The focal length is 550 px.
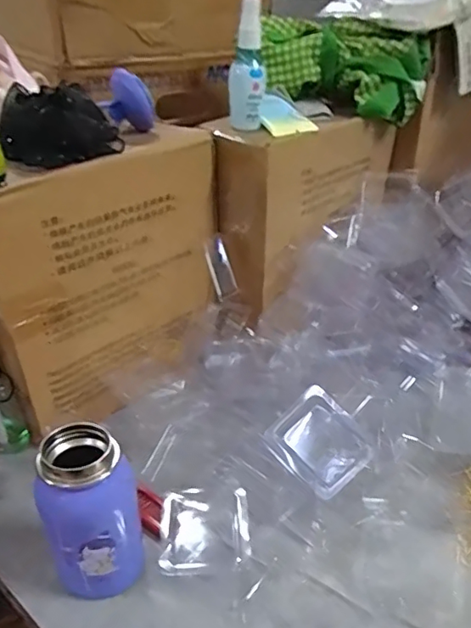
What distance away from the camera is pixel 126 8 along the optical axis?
2.494 ft

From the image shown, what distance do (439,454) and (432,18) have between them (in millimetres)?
494

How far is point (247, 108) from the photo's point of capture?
2.160 feet

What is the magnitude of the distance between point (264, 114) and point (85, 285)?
0.286 m

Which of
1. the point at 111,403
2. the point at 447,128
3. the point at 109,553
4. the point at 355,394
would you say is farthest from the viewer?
the point at 447,128

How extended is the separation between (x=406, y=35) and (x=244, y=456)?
53.7 cm

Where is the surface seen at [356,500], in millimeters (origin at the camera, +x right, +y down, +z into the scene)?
(121, 185, 519)

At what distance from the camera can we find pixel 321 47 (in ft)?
2.409

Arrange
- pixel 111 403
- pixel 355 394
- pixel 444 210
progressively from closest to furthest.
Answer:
pixel 355 394, pixel 111 403, pixel 444 210

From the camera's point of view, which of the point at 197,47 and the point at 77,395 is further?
the point at 197,47

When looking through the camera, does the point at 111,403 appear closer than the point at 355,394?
No

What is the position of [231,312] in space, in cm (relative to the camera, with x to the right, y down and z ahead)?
(-0.5, 0.3, 69.2)

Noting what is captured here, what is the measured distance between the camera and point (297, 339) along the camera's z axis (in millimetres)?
686

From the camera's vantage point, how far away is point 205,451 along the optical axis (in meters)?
0.554

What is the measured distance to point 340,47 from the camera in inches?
28.69

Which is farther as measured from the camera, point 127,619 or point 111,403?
point 111,403

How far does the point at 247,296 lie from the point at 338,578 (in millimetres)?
361

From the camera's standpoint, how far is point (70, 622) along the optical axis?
414mm

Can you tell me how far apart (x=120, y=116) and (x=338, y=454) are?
0.424 m

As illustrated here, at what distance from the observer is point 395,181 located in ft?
2.643

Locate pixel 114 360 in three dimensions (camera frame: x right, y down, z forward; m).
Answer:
(-0.139, 0.057, 0.640)

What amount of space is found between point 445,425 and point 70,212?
1.533 feet

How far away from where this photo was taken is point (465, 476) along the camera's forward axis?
55.0 centimetres
